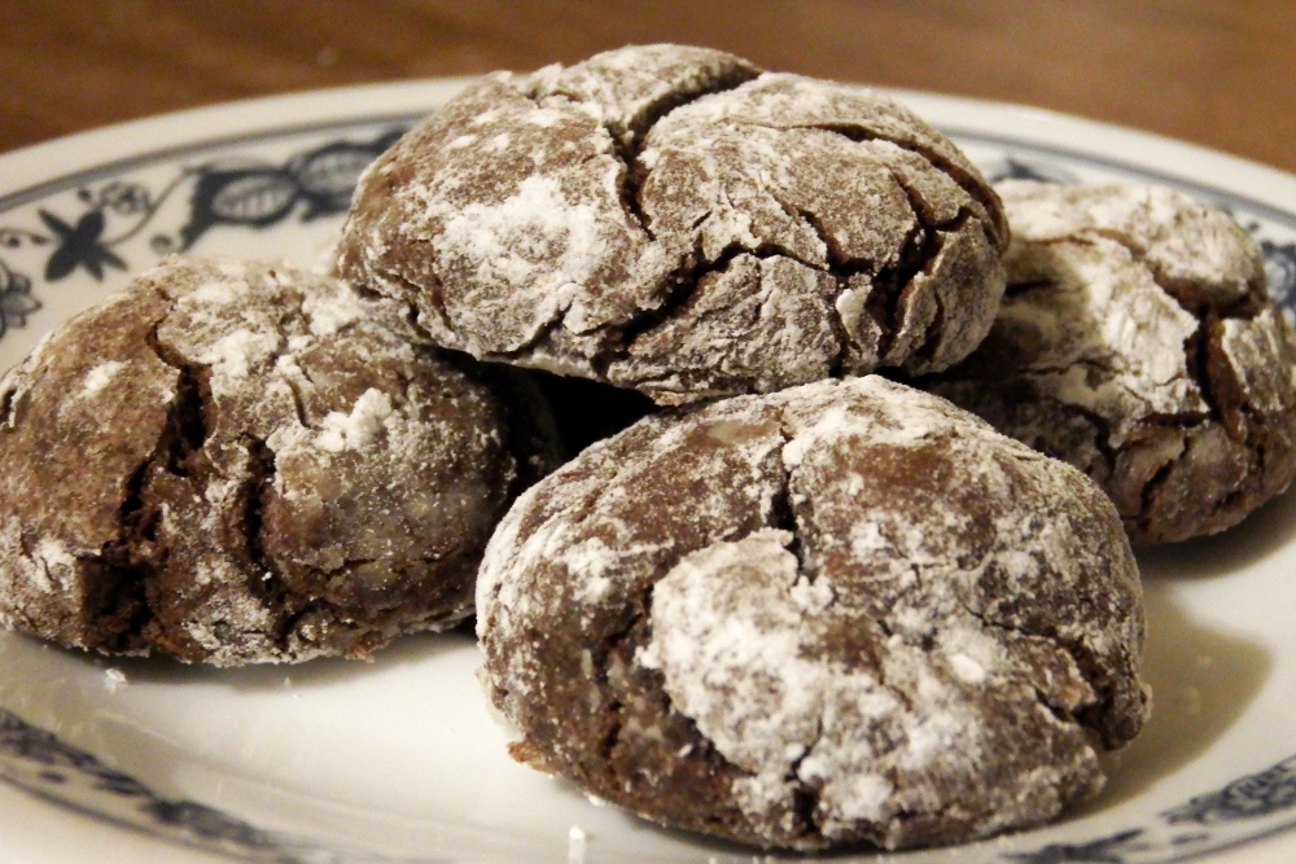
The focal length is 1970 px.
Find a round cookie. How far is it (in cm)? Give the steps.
Pixel: (819, 619)
Endpoints: (477, 599), (1141, 635)
Span in the image = sqrt((1141 - 477)^2 + (635 - 599)^2) = 665 px
Real span ≈ 5.0 cm
Depth = focal length * real span / span in the image = 1970 * 5.0 / 665 = 14.8 cm
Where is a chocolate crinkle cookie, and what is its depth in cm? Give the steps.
Pixel: (681, 227)
Endpoints: (354, 206), (1002, 248)
Span in the image = sqrt((1002 - 354)^2 + (248 - 206)^2) = 649 px
Real span ≈ 5.3 cm
Depth = focal length * real span / span in the image = 1970 * 5.3 / 649 = 16.1 cm
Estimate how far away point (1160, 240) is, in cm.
19.0
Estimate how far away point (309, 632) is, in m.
0.17
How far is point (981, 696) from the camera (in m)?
0.14
